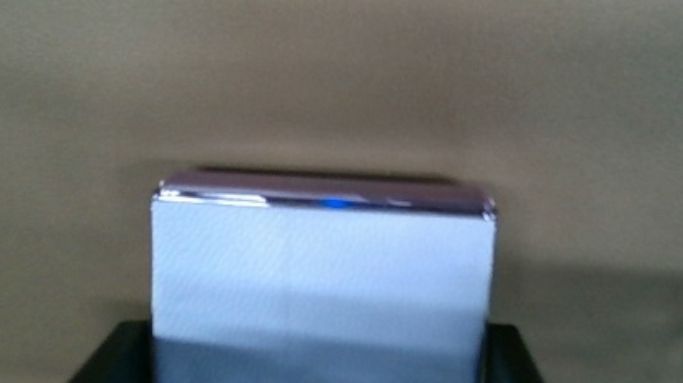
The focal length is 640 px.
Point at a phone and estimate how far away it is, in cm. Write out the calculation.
Location: (320, 301)
Opposite edges: (156, 337), (482, 337)
Apparent span = 482 - 156 = 326 px
Physical span ≈ 7.1 cm
Depth = focal length * physical span / apparent span = 640 * 7.1 / 326 = 13.9 cm
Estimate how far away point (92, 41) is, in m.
0.143
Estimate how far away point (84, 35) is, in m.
0.142
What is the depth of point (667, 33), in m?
0.143
